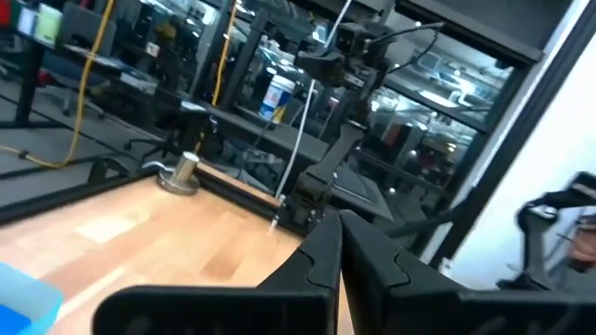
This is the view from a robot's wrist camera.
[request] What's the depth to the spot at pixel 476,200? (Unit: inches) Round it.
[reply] 28 inches
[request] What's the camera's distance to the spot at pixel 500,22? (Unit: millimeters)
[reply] 3180 millimeters
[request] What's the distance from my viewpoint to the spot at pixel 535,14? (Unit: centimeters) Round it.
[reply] 313 centimeters
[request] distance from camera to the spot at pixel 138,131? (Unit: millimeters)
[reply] 3674 millimeters
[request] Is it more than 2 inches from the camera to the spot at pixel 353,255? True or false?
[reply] True
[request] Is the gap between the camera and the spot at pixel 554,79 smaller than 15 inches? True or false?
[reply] False
